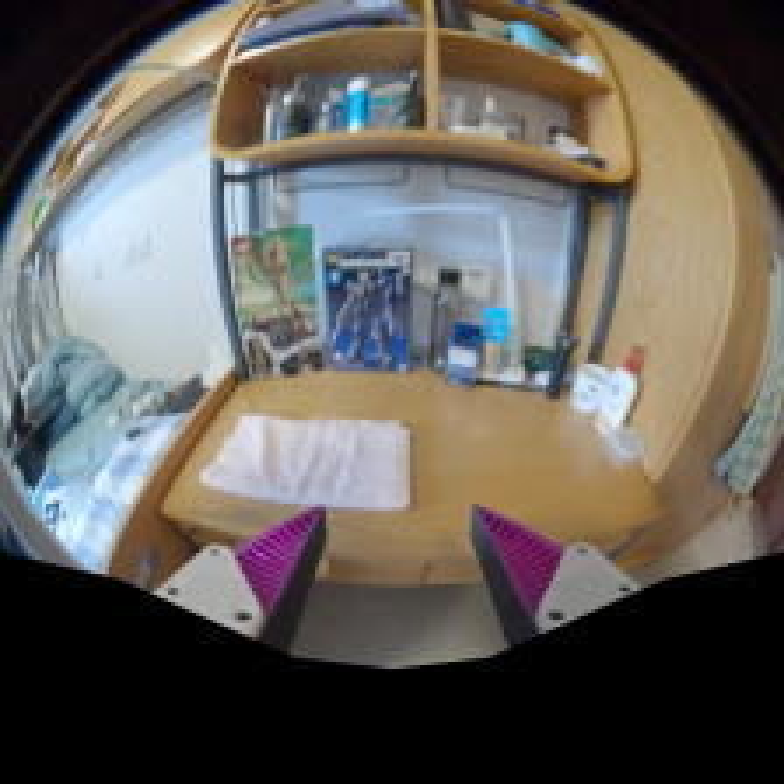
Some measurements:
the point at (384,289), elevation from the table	21.7 cm.
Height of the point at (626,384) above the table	13.6 cm.
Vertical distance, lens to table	39.5 cm.
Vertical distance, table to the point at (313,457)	1.5 cm.
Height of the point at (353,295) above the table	20.3 cm.
